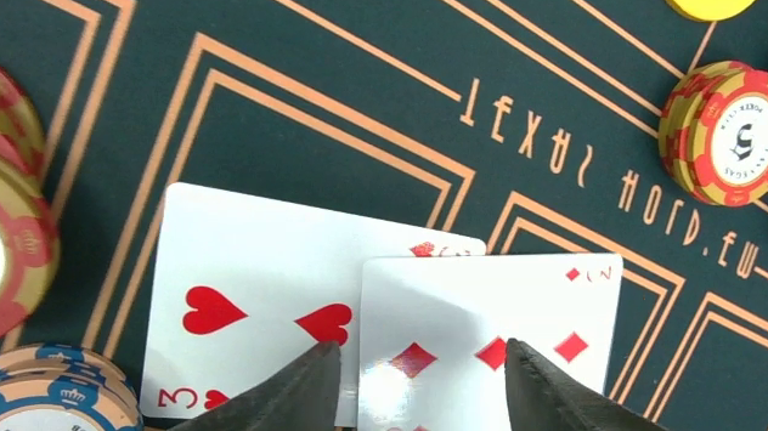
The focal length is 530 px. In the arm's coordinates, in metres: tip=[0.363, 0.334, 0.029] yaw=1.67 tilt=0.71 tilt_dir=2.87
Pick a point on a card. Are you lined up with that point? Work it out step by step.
Card: pixel (445, 305)
Going straight down, the gripper lands at: (403, 368)
Offset right in the picture ≈ 0.012 m
Offset up in the picture ≈ 0.019 m
Picture right, in the arm's axes = (cos(yaw), sin(yaw)) = (cos(1.67), sin(1.67)) = (-0.099, 0.995)
Picture up, in the arm's axes = (-sin(yaw), cos(yaw)) = (-0.995, -0.099)
Move = offset right · picture right + offset up · picture up = 0.012 · (-0.099, 0.995) + 0.019 · (-0.995, -0.099) = (-0.020, 0.010) m
Target = tip + move = (0.363, 0.334) + (-0.020, 0.010) = (0.343, 0.344) m
Length of the move = √((-0.020)² + 0.010²) = 0.022 m
Lined up (within 0.02 m)? 0.022 ≥ 0.02, so no
